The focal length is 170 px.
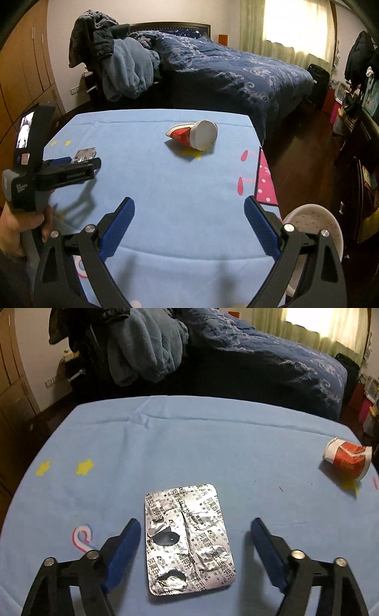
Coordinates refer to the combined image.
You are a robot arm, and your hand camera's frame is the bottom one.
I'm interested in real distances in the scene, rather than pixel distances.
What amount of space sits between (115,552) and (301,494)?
0.536 ft

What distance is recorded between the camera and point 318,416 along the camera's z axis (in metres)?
0.394

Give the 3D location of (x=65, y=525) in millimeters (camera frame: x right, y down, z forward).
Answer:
(-115, 55, 116)

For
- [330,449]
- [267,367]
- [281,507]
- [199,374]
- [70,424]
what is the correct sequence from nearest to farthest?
[281,507], [330,449], [70,424], [267,367], [199,374]

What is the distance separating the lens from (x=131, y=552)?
91mm

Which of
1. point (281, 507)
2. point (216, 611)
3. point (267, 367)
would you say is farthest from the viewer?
point (267, 367)

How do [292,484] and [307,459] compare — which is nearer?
[292,484]

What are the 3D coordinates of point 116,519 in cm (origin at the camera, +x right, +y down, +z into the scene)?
(-6.0, 4.6, 12.3)

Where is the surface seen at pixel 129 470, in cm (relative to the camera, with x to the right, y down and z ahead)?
(-5.9, 0.7, 15.7)

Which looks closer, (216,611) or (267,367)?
(216,611)

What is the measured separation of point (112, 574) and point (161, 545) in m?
0.045

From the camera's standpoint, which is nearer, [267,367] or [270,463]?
[270,463]

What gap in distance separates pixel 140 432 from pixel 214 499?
0.123 m

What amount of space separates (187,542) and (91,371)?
45.85 inches

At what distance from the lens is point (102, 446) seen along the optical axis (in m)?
0.183

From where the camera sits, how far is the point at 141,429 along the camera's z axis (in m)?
0.201

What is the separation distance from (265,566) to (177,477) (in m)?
0.104

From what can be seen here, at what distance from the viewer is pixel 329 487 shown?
0.140m

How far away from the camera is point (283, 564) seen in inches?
2.38

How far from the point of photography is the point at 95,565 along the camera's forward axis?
0.058 meters

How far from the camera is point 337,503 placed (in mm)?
126

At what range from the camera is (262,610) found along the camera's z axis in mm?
74

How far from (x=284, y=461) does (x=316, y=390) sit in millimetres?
403
